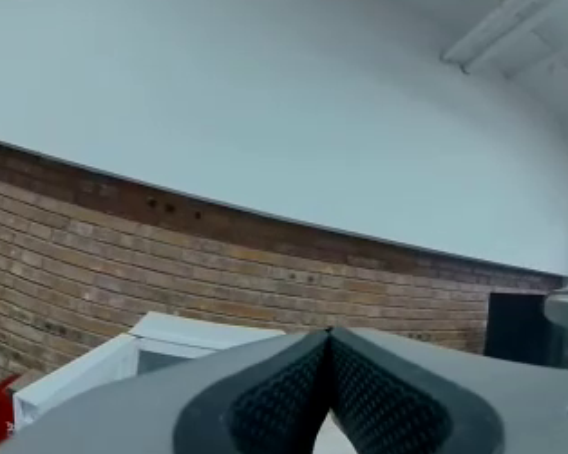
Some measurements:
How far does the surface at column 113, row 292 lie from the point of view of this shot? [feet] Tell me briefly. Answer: The camera is 3.4 feet from the surface at column 113, row 292.
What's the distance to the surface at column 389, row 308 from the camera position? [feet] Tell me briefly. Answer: Estimated at 4.4 feet.
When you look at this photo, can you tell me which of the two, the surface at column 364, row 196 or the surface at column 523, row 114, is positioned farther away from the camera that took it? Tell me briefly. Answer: Looks like the surface at column 523, row 114.
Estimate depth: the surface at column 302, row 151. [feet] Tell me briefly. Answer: 3.9 feet or so.
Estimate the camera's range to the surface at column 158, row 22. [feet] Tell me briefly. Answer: It's 3.5 feet away.
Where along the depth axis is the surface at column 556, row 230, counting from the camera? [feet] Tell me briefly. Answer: The surface at column 556, row 230 sits about 5.6 feet away.
